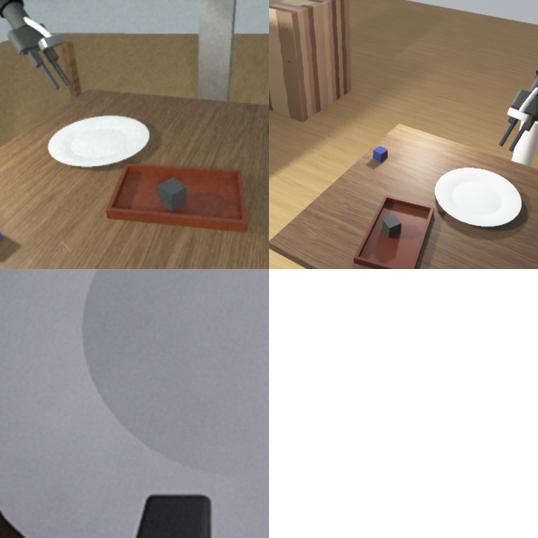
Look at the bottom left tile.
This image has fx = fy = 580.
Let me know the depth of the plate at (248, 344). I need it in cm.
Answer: 25.8 cm
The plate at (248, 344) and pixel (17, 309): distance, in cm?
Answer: 10.7 cm
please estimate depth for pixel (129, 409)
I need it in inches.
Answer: 10.1 in
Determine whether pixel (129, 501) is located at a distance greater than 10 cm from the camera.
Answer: yes
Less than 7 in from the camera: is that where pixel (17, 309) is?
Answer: no
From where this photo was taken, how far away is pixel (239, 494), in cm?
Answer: 23.3 cm
